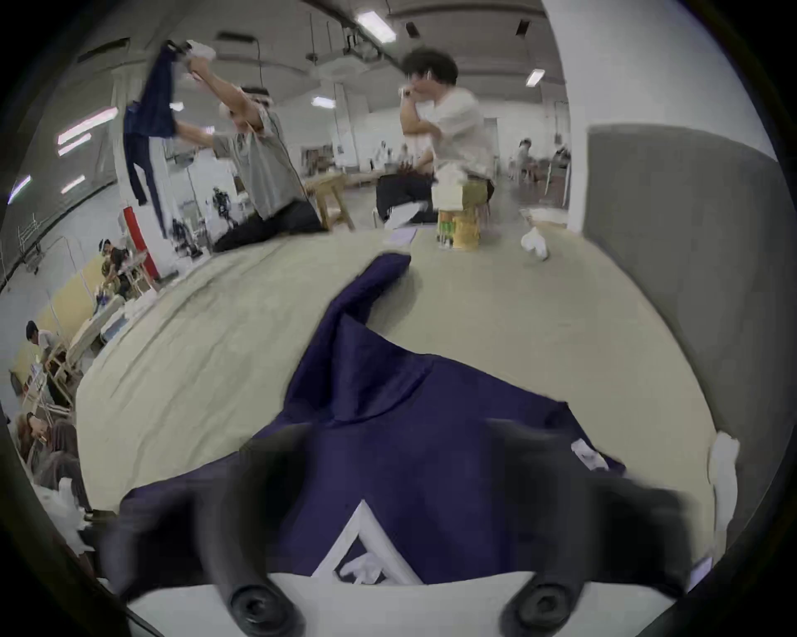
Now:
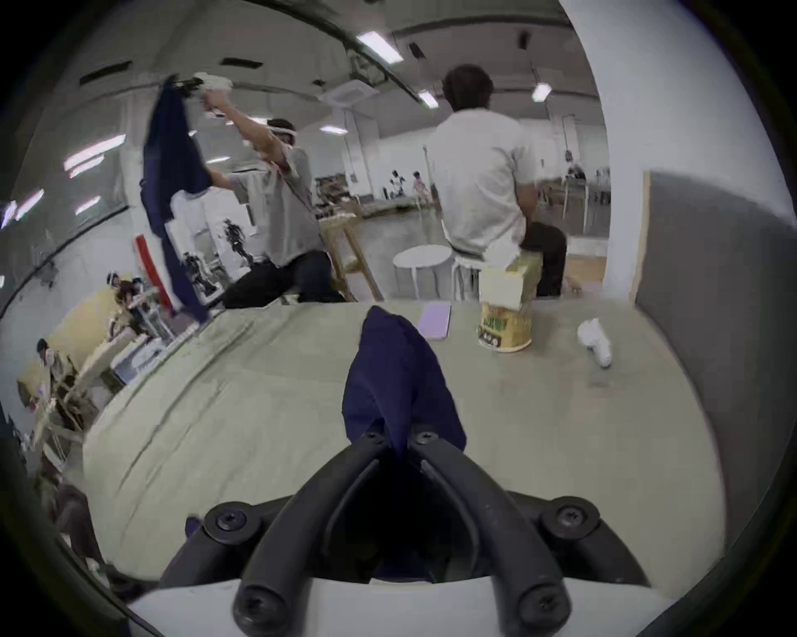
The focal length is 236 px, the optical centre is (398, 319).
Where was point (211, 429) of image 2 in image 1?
[202, 325]
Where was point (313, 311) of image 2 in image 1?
[298, 243]
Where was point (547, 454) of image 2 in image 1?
[486, 302]
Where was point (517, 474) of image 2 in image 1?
[458, 312]
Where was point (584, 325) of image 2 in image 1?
[526, 235]
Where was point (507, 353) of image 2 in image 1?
[459, 250]
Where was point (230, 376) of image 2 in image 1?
[222, 292]
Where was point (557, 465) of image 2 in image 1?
[495, 309]
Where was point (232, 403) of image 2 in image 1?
[223, 305]
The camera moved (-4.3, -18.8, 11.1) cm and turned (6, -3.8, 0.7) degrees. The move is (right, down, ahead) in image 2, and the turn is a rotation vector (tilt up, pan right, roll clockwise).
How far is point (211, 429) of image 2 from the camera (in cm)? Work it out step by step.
In image 1: (202, 325)
Lens distortion: too large to triangulate
Depth by eye ≈ 40.4 cm
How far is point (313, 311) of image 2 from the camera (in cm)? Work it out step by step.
In image 1: (298, 243)
Lens distortion: too large to triangulate
Depth by eye ≈ 86.5 cm
